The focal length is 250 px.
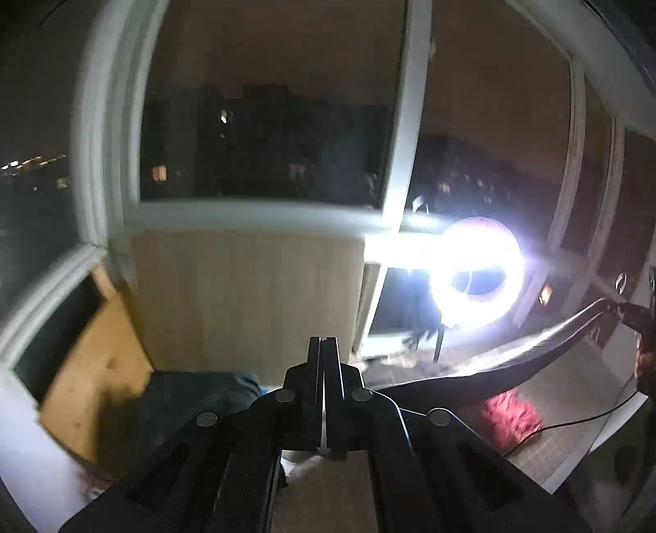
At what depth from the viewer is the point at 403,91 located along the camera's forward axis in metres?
0.464

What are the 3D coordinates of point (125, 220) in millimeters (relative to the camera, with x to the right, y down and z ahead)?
(-477, -133, 451)

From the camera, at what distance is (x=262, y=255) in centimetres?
54.2

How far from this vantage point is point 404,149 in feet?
1.746

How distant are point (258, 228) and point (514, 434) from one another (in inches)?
41.39

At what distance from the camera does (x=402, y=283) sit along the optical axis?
0.768m

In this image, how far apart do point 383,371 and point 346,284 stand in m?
0.402

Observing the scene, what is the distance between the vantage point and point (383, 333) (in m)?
0.859

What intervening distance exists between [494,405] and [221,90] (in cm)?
126.8

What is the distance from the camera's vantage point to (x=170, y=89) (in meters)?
0.375

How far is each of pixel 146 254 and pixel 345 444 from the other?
593 millimetres

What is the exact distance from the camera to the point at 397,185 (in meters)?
0.572

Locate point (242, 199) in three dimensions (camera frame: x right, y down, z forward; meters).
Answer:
(-0.185, -0.171, 0.528)

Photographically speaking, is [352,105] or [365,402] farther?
[352,105]

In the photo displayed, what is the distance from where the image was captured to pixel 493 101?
48.0 cm

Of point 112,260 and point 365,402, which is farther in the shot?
point 112,260
